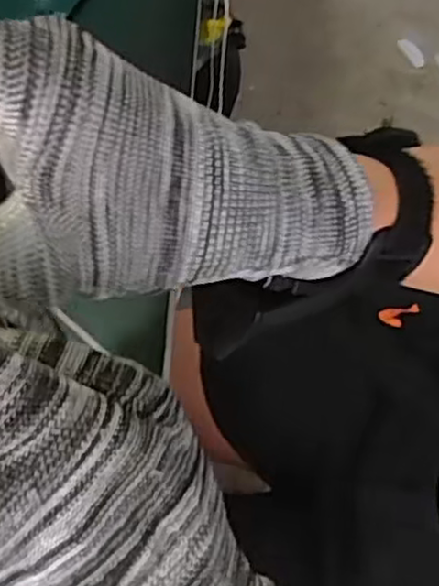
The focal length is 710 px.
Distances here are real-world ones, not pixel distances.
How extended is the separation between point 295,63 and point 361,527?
101.1 centimetres

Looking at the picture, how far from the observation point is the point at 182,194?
7.11 inches

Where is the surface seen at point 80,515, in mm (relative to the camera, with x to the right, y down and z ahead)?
(-32, 50, 169)

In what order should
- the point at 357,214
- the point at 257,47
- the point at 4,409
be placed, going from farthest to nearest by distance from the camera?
1. the point at 257,47
2. the point at 357,214
3. the point at 4,409

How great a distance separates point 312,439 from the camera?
18.91 inches

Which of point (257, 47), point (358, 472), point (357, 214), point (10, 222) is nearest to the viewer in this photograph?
point (10, 222)

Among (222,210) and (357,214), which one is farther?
(357,214)

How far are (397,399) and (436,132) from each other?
964mm

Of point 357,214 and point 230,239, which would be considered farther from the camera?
point 357,214

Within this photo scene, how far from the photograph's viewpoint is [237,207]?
187mm

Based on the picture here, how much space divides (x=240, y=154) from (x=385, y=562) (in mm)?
340

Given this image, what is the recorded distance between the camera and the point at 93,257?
0.182 metres

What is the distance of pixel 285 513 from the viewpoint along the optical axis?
0.469 m

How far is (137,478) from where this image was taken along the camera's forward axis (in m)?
0.176

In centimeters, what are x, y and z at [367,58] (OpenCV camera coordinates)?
(28.4, -45.0, 132.1)

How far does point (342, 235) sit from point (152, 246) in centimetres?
6.0

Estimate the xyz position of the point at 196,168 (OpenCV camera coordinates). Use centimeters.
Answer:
(-0.6, -3.2, 18.1)

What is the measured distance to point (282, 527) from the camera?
467 millimetres

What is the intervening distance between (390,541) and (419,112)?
101.7cm

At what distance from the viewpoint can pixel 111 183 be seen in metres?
0.175

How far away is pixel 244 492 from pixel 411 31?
1.150 metres

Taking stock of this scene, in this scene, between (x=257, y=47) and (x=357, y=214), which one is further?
(x=257, y=47)

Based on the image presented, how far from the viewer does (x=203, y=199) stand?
0.598 feet
